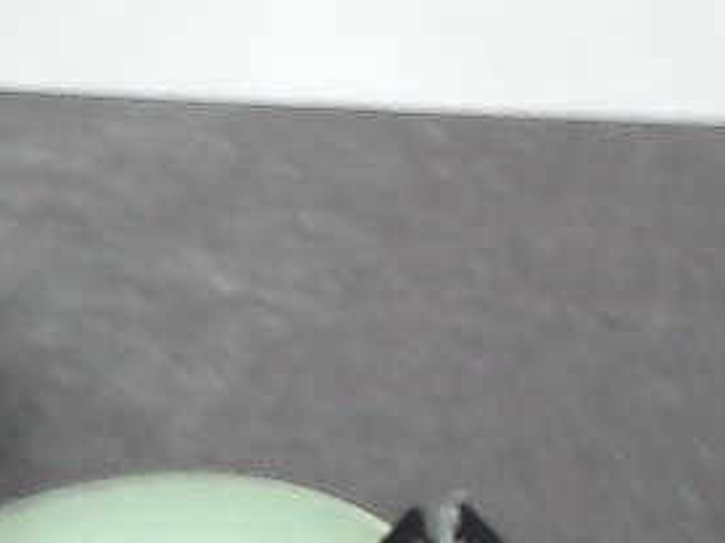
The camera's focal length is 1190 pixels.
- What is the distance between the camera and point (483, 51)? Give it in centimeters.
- Depth: 80.3 centimeters.
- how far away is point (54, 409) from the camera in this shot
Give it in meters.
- 0.498 meters, roughly.
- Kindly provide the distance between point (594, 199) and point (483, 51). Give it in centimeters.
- About 17.7 centimeters apart.
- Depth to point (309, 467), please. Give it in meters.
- Somewhere near 0.451 meters.
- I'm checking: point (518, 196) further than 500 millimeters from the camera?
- Yes.
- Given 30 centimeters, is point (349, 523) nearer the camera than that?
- No.
